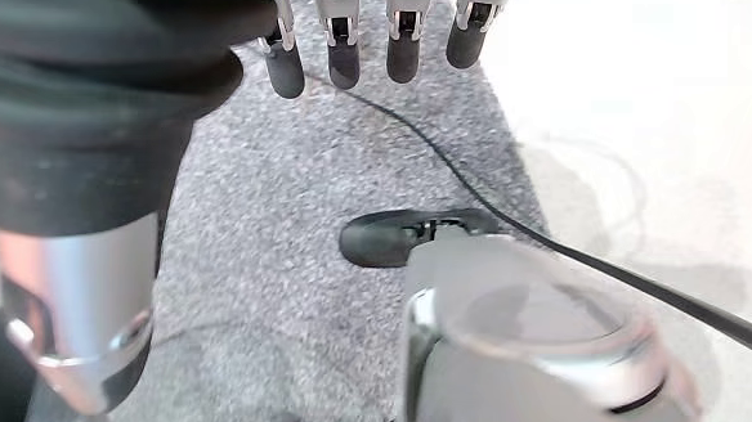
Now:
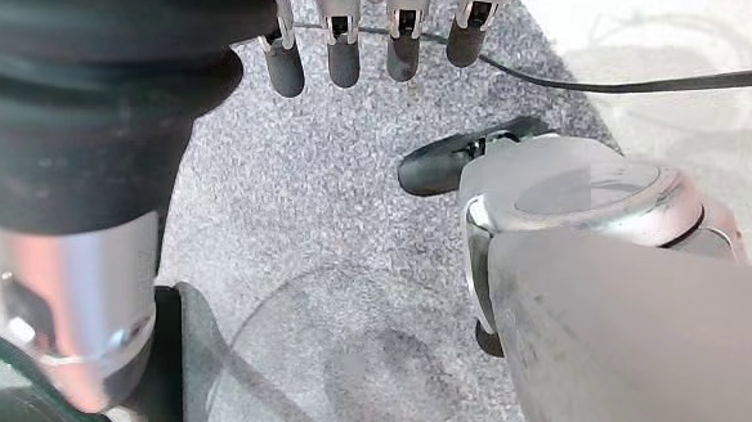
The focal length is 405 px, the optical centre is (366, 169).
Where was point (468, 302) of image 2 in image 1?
[378, 395]
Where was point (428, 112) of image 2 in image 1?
[386, 179]
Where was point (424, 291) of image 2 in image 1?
[335, 373]
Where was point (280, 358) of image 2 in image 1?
[149, 420]
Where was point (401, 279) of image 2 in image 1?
[313, 354]
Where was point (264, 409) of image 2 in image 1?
out of view
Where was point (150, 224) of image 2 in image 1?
on the gripper
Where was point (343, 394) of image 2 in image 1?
out of view
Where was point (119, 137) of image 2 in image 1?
on the gripper
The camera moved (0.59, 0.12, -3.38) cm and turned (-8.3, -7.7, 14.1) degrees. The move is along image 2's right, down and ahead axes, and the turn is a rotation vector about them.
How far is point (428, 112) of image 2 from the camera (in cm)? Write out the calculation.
In image 1: (386, 179)
Lens distortion: small
Corrected for the turn = (386, 179) rotated by (8.3, 7.7, -14.1) degrees = (436, 108)
Disparity in x = 436 - 428 = 8 px, too small to triangulate
Estimated depth: about 56.3 cm
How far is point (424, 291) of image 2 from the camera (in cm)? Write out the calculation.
In image 1: (335, 373)
Lens distortion: small
Corrected for the turn = (335, 373) rotated by (8.3, 7.7, -14.1) degrees = (430, 300)
Disparity in y = 300 - 291 = 9 px, too small to triangulate
Estimated depth: about 60.7 cm
